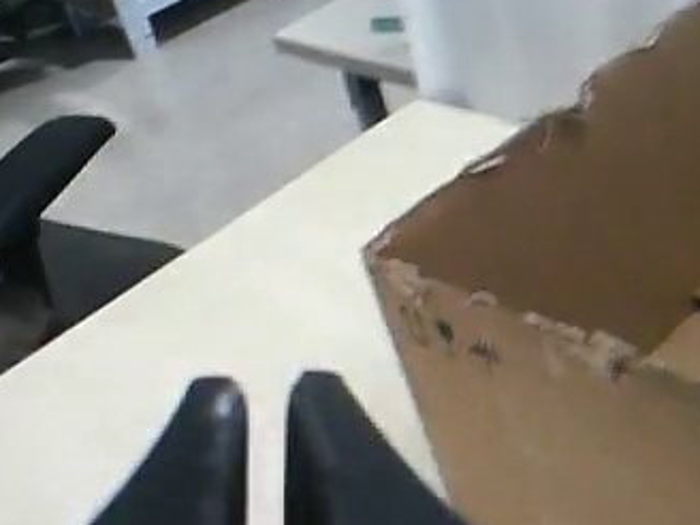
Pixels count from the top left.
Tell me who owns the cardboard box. Can't tell from the photo
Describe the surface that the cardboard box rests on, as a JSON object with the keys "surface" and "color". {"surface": "table", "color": "off-white"}
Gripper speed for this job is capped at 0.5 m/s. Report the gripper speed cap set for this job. The gripper speed is capped at 0.5 m/s.
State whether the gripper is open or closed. Slightly open
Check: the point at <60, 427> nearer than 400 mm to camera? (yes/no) No
